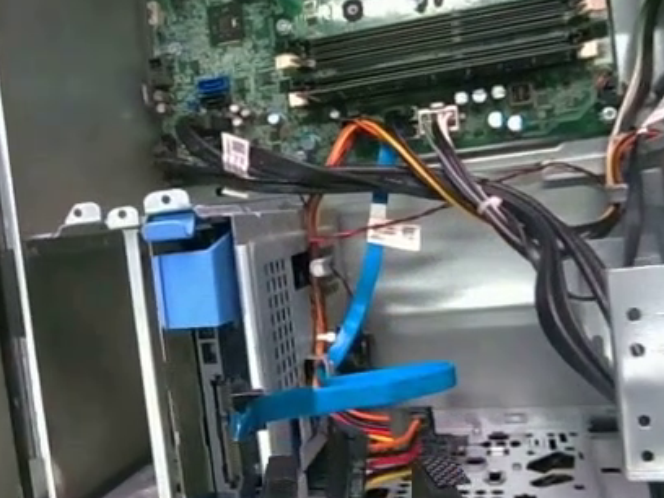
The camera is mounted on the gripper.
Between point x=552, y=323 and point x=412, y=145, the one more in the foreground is point x=552, y=323.
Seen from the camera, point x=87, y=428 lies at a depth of 28.0 cm.
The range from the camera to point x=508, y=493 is 27.8 cm.
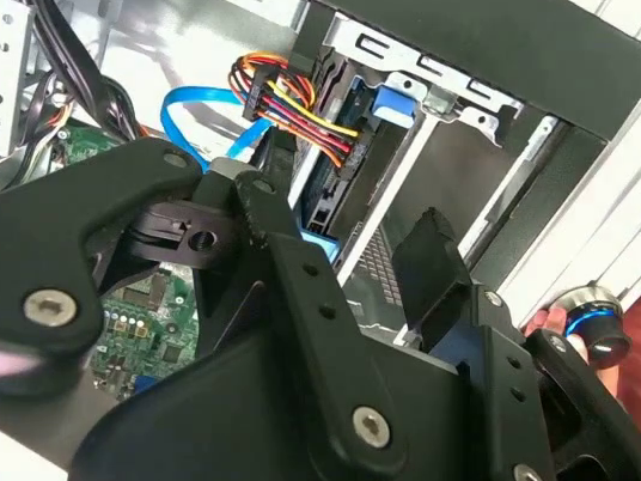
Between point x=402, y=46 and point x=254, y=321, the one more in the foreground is point x=254, y=321.
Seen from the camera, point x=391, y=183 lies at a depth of 21.4 cm.
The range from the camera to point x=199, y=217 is 9.8 cm.
